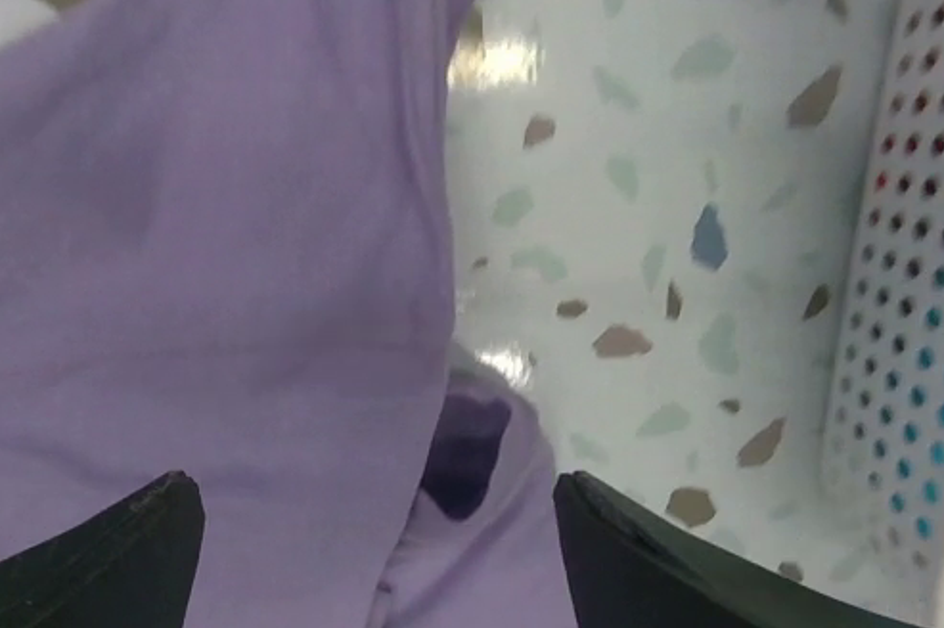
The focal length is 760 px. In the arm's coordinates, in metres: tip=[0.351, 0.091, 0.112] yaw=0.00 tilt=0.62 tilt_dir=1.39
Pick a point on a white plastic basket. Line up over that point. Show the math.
White plastic basket: pixel (900, 448)
Spot straight below the gripper: (340, 373)
Gap right in the image ~ 0.161 m
Gap up in the image ~ -0.015 m
Image right, in the arm's axes = (cos(yaw), sin(yaw)) = (cos(0.00), sin(0.00)) = (1.000, 0.000)
Image up, in the arm's axes = (-sin(yaw), cos(yaw)) = (0.000, 1.000)
Move = gap right * image right + gap up * image up = 0.161 * (1.000, 0.000) + (-0.015) * (0.000, 1.000) = (0.161, -0.015) m
Goal = tip + move = (0.351, 0.091) + (0.161, -0.015) = (0.512, 0.076) m
Distance to move = sqrt(0.161**2 + (-0.015)**2) = 0.162 m
Lined up already (within 0.02 m)? 0.162 >= 0.02, so no
